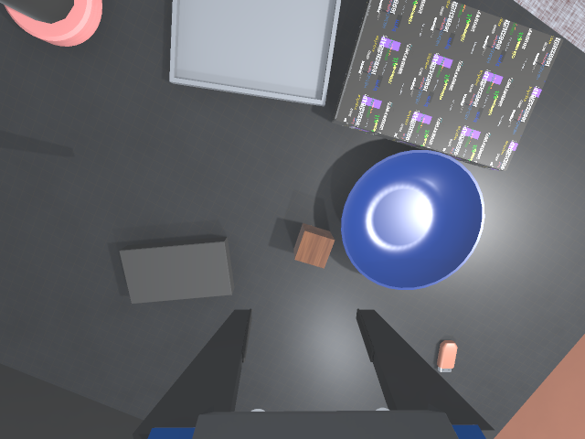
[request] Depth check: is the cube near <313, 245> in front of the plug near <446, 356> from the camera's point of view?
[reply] yep
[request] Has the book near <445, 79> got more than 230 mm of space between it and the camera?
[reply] yep
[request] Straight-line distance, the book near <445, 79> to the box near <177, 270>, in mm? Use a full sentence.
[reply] The estimated distance from the box near <177, 270> to the book near <445, 79> is 371 mm.
